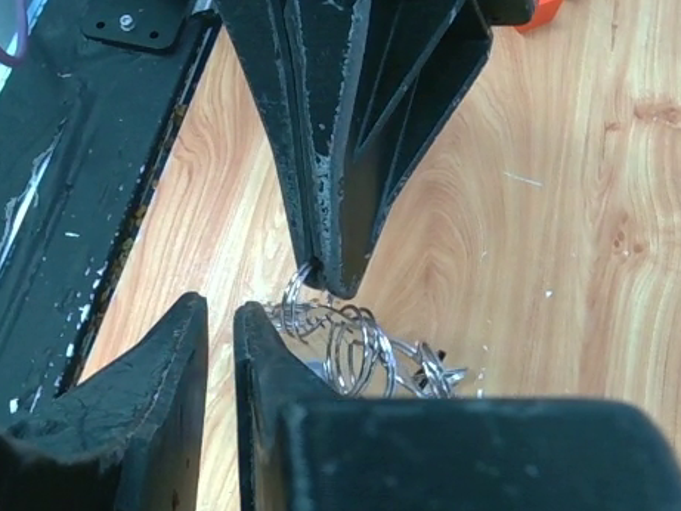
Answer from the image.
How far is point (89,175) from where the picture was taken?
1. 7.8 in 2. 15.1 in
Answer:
2.
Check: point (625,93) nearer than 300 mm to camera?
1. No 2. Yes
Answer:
1.
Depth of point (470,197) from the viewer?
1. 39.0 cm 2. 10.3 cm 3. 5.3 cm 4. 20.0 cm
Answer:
1.
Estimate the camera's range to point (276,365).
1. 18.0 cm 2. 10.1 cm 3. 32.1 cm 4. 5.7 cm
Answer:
2.
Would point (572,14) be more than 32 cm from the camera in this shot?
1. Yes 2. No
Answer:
1.
